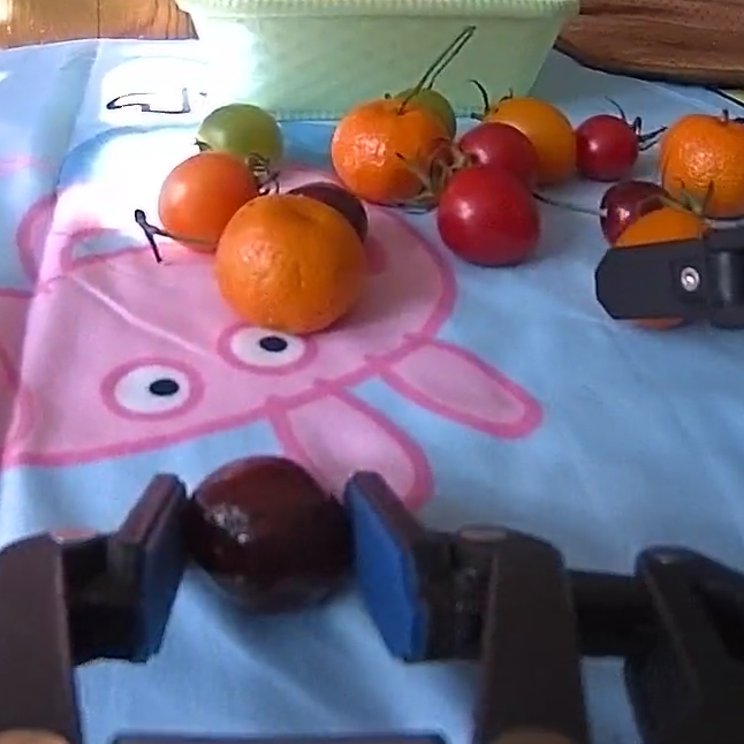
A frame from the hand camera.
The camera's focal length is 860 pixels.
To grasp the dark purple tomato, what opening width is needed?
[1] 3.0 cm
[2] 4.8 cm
[1]

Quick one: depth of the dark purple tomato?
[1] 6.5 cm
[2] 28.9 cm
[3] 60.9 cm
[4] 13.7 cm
[4]

